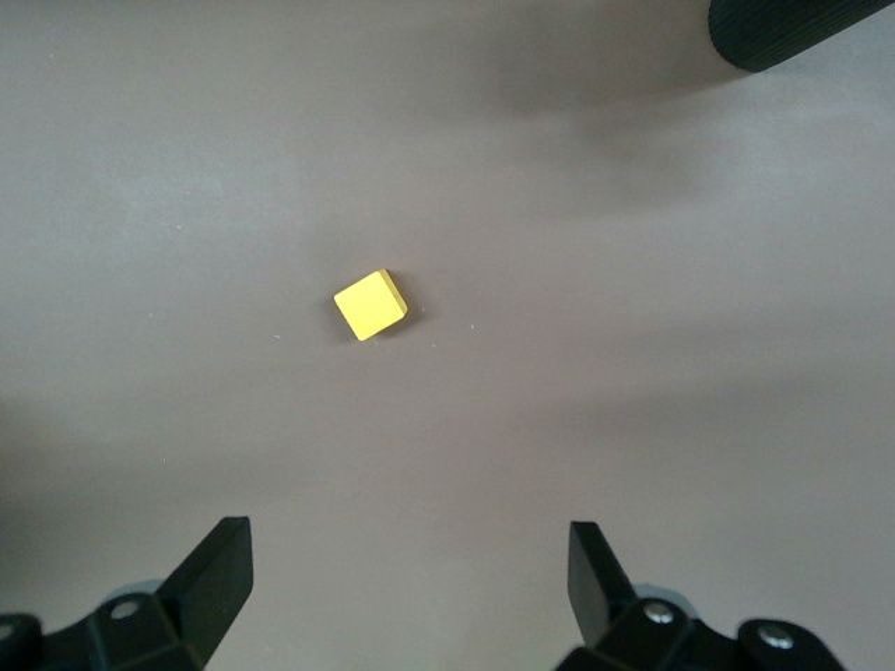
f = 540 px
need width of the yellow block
Around 5.7 cm
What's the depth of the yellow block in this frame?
Around 49.8 cm
